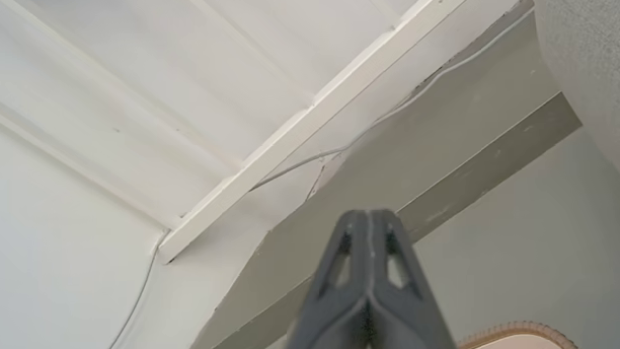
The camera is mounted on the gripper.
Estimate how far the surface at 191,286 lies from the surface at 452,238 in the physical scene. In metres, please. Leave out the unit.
0.589
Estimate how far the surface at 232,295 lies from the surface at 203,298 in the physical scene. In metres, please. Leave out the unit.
0.065
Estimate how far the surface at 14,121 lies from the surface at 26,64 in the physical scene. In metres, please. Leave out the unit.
0.113
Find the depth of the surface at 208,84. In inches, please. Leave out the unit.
43.0
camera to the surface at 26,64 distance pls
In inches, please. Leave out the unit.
37.0
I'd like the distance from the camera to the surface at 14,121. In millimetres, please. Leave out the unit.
903
